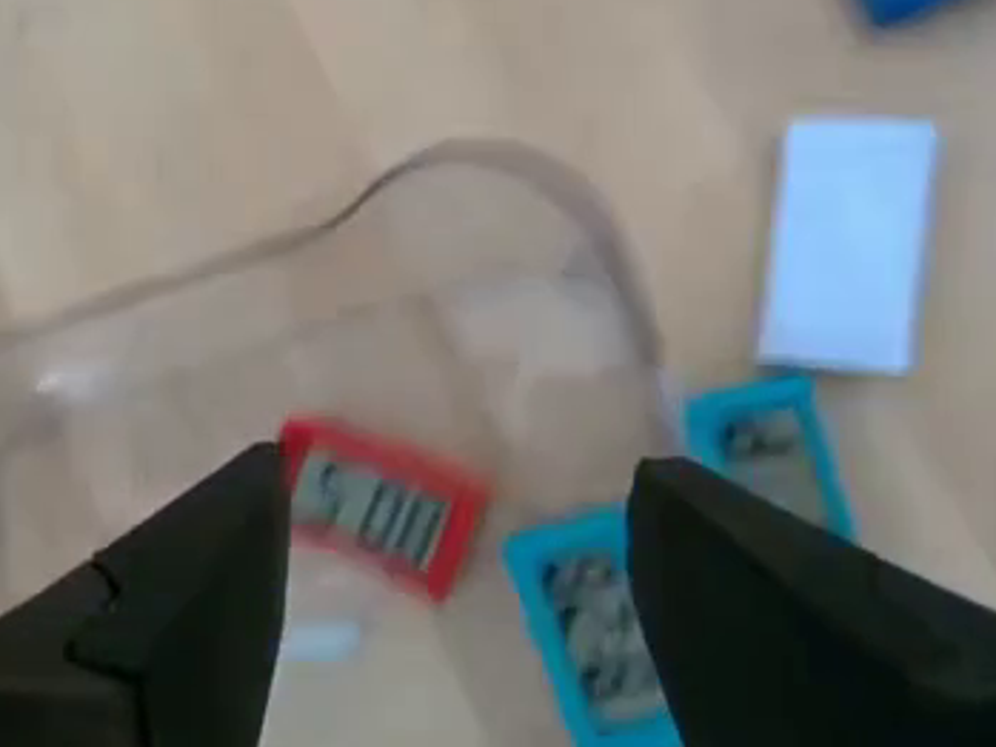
- Viewing the camera frame correctly, on which side of the gripper is the white block at pixel (x=854, y=183), left or right?
- Right.
- Hit the white block at pixel (x=854, y=183) sideways toward the nearest side edge of the frame. Which way is that, left or right?
- Right.
